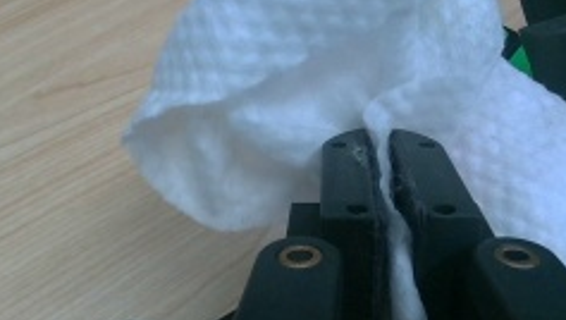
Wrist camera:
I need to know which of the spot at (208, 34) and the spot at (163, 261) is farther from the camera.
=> spot at (163, 261)
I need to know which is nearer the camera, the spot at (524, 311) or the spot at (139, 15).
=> spot at (524, 311)
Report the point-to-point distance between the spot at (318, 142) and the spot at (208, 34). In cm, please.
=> 2.8
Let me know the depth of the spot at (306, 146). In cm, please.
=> 9.9
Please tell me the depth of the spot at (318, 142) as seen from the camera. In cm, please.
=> 9.8
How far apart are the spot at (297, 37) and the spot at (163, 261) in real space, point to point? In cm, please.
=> 9.3
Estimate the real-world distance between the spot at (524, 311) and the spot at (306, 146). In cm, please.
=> 5.2
